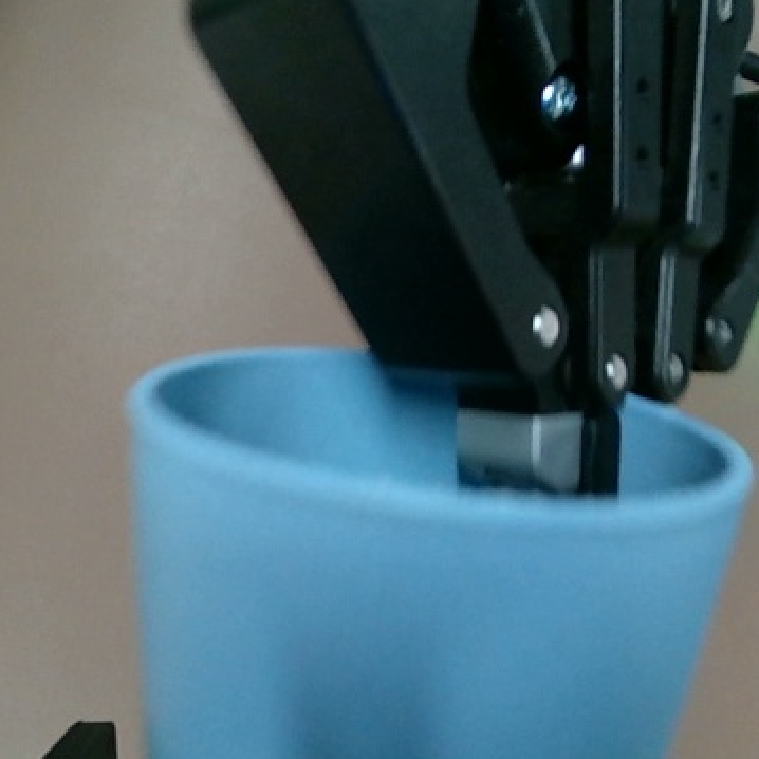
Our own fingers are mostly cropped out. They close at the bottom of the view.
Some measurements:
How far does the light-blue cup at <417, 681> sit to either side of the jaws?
right 0.011 metres
